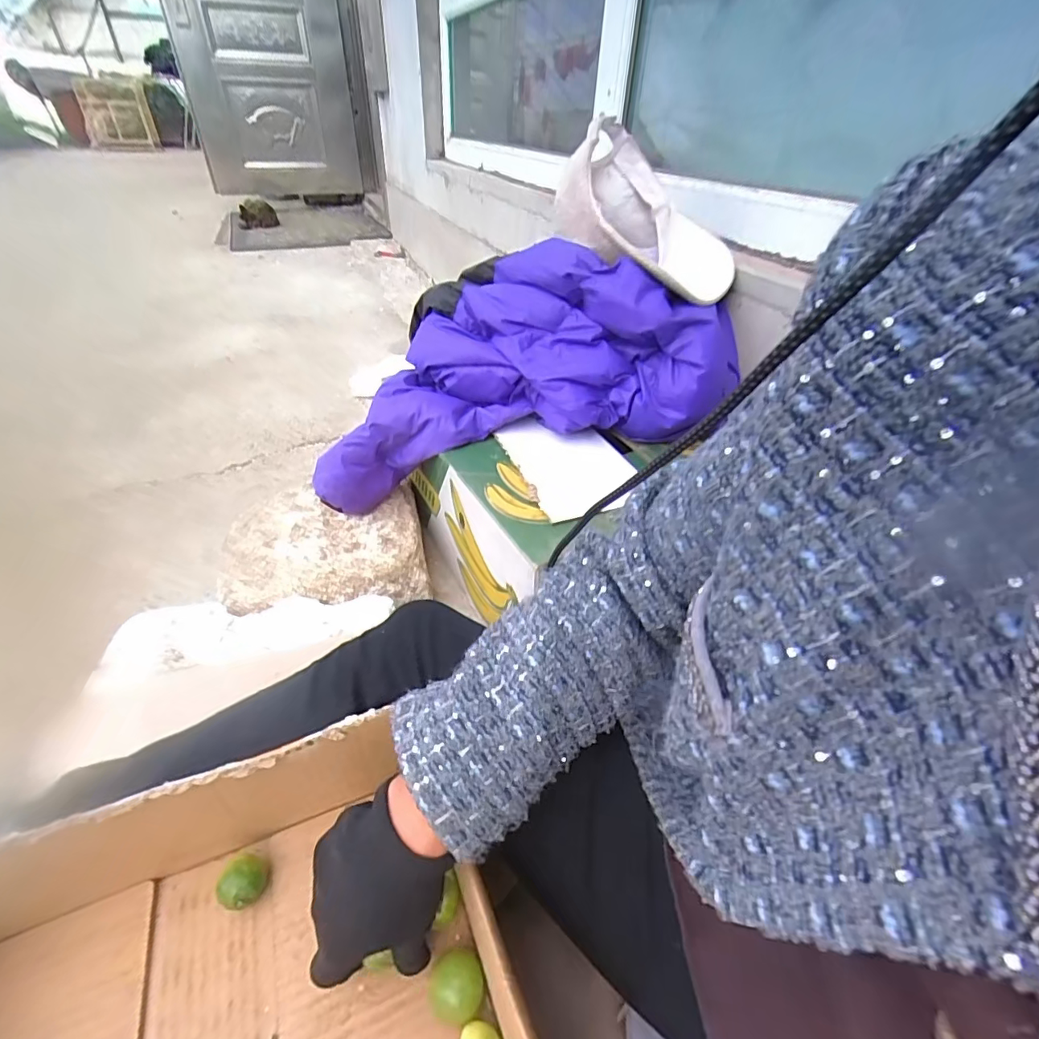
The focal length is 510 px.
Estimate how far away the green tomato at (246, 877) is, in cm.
37.3
